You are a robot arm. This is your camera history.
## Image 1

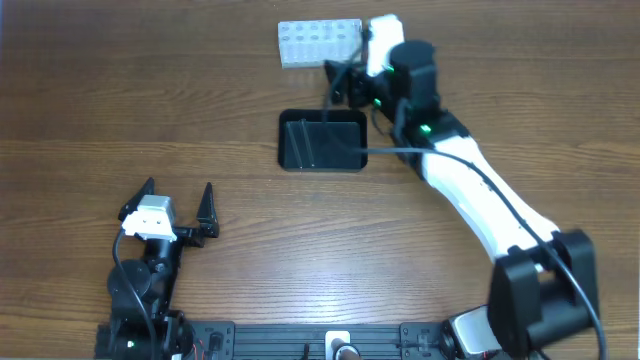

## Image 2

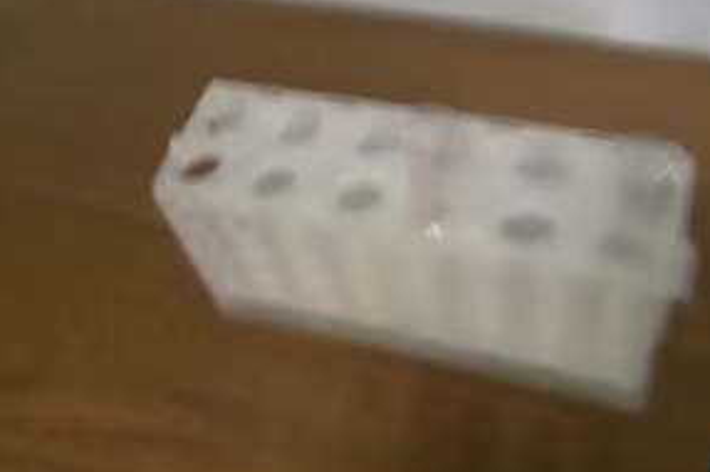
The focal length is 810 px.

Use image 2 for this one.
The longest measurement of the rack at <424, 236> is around 18.8 cm.
